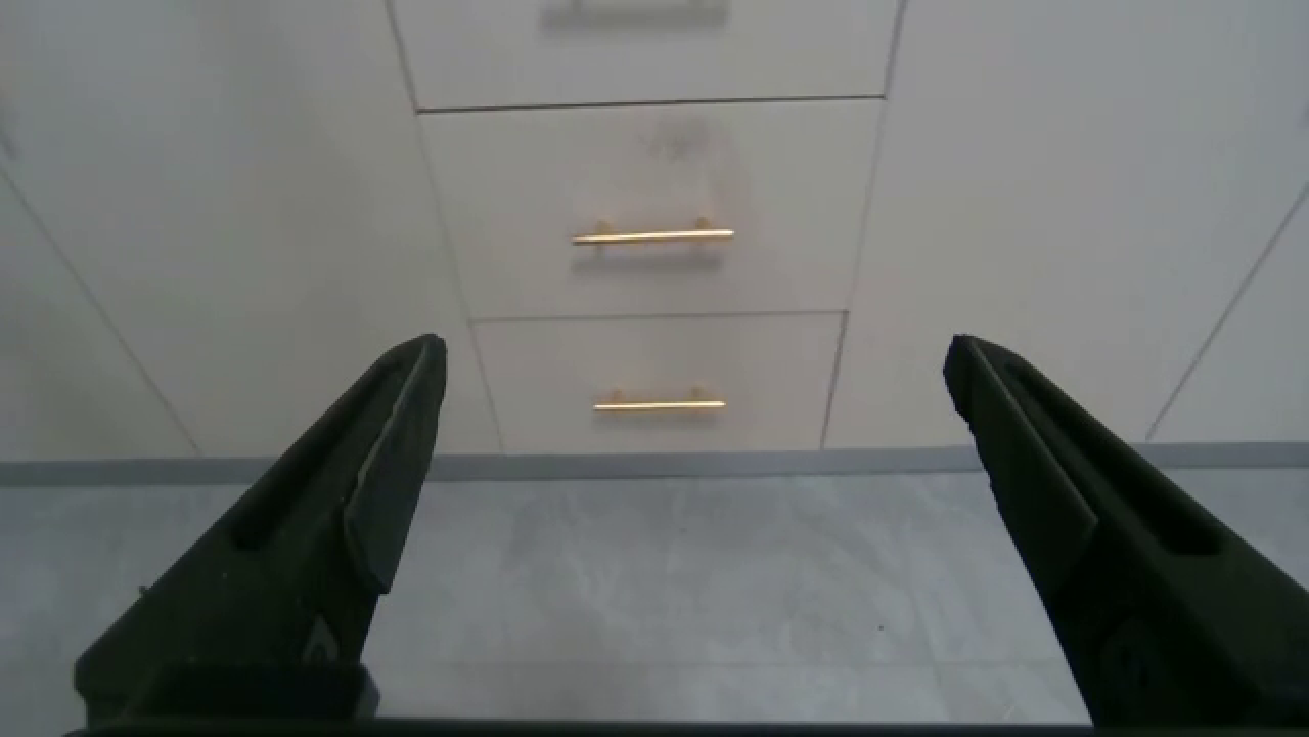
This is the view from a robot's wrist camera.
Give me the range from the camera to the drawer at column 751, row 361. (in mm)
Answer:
778mm
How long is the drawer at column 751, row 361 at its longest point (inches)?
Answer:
16.1in
